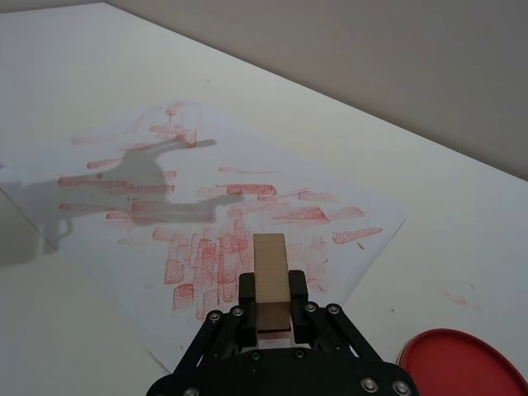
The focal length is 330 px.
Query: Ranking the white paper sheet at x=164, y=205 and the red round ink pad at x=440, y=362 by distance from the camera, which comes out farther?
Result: Of the pair the white paper sheet at x=164, y=205 and the red round ink pad at x=440, y=362, the one farther out is the white paper sheet.
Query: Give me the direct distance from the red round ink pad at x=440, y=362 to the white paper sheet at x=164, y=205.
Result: The red round ink pad at x=440, y=362 and the white paper sheet at x=164, y=205 sit about 0.204 meters from each other.
